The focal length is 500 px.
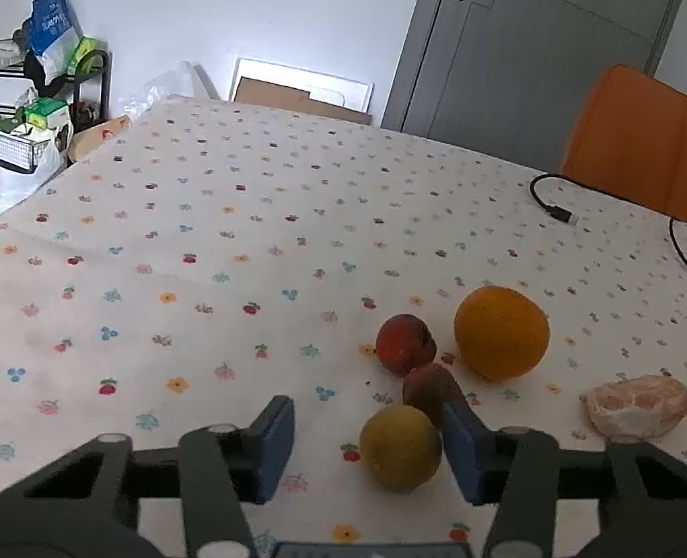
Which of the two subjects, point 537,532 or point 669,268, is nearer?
point 537,532

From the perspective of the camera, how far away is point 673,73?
51.96 inches

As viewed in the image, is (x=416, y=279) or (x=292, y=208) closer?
(x=416, y=279)

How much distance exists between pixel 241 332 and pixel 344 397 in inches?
1.98

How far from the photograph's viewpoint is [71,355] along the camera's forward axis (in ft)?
0.56

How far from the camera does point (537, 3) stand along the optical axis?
4.457ft

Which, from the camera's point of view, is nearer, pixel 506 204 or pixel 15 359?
pixel 15 359

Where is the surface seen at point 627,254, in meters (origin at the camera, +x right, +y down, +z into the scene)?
(0.234, -0.021, 0.369)

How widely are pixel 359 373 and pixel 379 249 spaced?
0.328 ft

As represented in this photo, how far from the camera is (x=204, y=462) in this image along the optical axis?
0.09m

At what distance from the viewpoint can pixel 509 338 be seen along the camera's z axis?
19.7 centimetres

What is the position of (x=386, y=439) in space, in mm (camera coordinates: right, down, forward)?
(13, 49, 149)

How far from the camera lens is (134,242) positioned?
0.24 metres

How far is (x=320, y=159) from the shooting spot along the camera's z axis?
1.232 ft

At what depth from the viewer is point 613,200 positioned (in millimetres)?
486

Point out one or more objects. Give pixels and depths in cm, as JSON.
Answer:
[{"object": "small yellow-green fruit", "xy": [400, 446], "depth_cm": 14.7}]

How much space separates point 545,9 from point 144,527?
1715 mm

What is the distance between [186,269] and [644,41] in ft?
5.91
